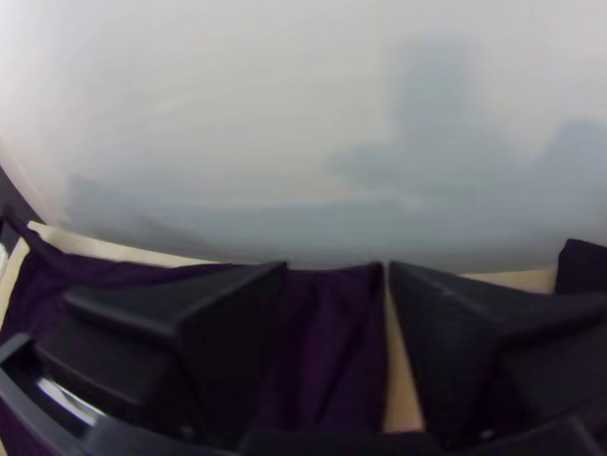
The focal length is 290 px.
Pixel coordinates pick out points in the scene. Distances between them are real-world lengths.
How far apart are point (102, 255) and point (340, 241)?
324mm

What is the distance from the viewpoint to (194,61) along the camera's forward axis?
233 mm

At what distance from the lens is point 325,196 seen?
33.1 centimetres

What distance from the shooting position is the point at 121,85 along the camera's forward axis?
0.910 feet

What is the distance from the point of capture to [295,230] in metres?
0.399

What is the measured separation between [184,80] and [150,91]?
59 millimetres

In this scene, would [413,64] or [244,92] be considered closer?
[413,64]

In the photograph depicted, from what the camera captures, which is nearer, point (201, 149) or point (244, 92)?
point (244, 92)

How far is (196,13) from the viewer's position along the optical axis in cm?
19.2

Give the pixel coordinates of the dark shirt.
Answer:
(331, 337)

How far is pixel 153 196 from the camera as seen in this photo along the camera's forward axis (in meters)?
0.442

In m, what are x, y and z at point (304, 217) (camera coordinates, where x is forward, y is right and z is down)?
(0.371, 0.002, -0.013)

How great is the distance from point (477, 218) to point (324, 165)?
18.6cm

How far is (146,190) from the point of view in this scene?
1.438 ft

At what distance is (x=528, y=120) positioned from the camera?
183 millimetres

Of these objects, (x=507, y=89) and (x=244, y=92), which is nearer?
(x=507, y=89)

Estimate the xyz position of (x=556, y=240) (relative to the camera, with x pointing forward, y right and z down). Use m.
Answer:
(0.278, 0.334, 0.029)

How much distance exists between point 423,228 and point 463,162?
108mm
